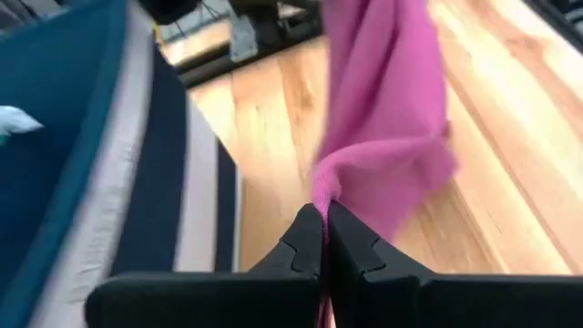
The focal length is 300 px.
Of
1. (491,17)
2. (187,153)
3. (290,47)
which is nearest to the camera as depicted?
(187,153)

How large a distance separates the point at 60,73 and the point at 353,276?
36.9 centimetres

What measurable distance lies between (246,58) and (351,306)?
20.98 inches

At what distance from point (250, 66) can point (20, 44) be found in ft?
1.093

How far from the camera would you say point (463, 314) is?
35 millimetres

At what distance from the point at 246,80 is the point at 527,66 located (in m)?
0.414

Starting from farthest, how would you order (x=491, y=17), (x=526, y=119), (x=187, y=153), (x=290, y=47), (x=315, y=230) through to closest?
(x=290, y=47) > (x=491, y=17) > (x=526, y=119) > (x=187, y=153) > (x=315, y=230)

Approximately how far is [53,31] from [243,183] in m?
0.259

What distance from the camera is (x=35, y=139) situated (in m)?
0.357

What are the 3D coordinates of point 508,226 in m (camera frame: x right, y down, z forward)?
(0.208, 0.057, 0.283)

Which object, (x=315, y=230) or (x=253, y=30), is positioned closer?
(x=315, y=230)

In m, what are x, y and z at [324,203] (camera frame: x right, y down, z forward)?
(0.010, 0.012, 0.098)

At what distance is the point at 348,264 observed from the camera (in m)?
0.070

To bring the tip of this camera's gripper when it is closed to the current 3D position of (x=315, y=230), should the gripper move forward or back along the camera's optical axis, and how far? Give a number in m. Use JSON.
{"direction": "back", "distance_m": 0.029}

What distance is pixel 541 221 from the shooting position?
27.6 cm

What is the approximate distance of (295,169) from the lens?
402 mm

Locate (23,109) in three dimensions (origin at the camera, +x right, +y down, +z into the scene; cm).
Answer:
(-30.3, -6.4, 32.7)

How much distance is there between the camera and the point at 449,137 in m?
0.350

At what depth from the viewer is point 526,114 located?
1.094ft

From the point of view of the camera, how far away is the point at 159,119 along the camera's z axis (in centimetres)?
23.8

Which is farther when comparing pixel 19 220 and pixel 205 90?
pixel 205 90

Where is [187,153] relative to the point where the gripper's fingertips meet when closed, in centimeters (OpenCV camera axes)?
(-10.9, -3.2, 16.3)

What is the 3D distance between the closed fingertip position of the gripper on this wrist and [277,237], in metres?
0.259

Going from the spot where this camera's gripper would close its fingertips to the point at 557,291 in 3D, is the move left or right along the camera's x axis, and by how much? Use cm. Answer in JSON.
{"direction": "right", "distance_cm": 2.1}

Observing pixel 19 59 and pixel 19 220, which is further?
pixel 19 220

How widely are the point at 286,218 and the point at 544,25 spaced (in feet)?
1.369

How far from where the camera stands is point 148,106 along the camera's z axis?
22.5 cm
